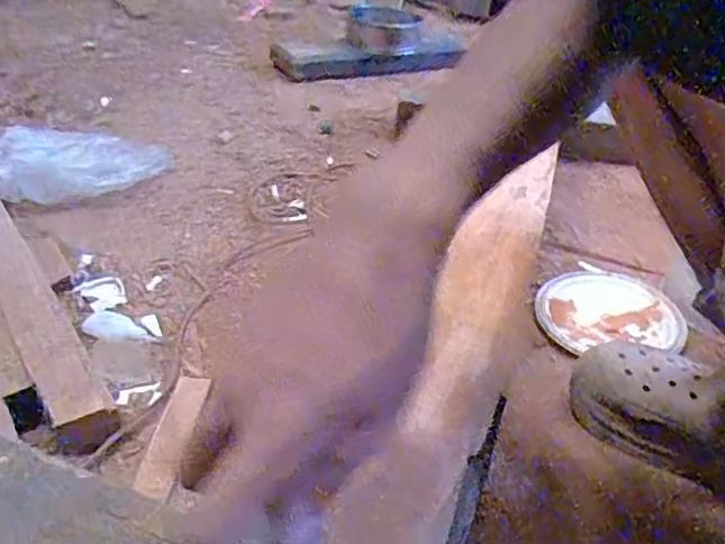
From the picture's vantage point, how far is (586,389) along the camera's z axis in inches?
24.01

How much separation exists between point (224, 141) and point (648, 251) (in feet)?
2.39

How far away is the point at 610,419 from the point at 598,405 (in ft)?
0.06

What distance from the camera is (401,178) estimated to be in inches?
39.44

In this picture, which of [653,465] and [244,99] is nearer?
[653,465]

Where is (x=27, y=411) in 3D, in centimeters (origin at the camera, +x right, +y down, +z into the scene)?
(-29.0, 12.2, 57.0)

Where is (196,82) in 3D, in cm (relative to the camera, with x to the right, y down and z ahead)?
(-33.5, -38.4, 130.7)

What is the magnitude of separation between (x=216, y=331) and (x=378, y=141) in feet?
2.23

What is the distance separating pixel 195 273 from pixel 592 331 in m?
0.50

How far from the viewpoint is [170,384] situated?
645 millimetres

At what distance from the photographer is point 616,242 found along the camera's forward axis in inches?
36.90

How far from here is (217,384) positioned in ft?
2.19

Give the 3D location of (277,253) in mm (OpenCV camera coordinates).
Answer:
(-114, -25, 862)

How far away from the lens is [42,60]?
4.467ft

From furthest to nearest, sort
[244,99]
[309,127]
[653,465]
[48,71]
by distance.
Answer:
1. [244,99]
2. [48,71]
3. [309,127]
4. [653,465]

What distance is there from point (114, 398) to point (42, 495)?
0.531 ft

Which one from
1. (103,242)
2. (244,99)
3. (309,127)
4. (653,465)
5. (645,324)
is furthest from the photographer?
(244,99)

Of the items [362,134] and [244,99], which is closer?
[362,134]

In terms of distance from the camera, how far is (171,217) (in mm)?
922

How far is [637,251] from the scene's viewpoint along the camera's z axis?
946mm

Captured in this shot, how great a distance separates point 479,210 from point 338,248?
203 millimetres

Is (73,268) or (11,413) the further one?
(73,268)

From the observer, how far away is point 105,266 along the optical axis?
31.68 inches
